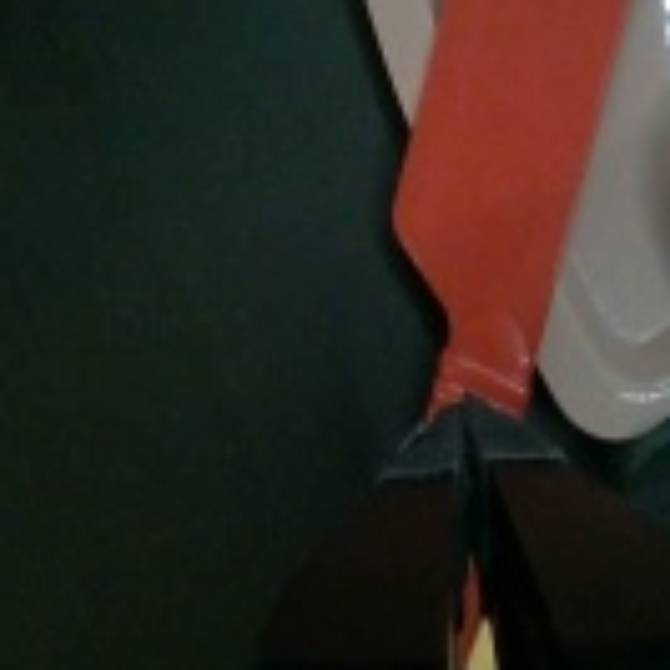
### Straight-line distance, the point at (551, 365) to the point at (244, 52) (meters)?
about 0.091 m

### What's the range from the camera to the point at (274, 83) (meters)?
about 0.190 m

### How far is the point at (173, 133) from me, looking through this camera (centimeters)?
about 19.1 cm

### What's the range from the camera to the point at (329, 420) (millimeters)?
about 191 mm

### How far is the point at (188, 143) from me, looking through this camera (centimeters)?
about 19.1 cm

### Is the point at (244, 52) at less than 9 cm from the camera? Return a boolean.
false

